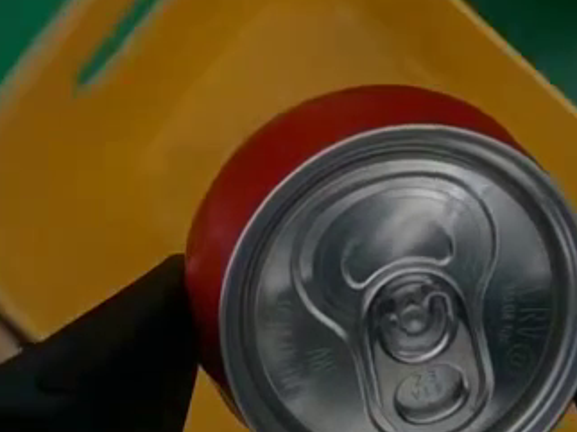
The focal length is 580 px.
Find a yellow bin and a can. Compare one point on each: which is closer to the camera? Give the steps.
Yellow bin: pixel (303, 9), depth ≈ 29.3 cm
Can: pixel (391, 273), depth ≈ 8.0 cm
Comparison: 8.0 < 29.3
Answer: can
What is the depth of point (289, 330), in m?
0.081
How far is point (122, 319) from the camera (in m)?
0.078
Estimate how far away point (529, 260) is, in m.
0.082
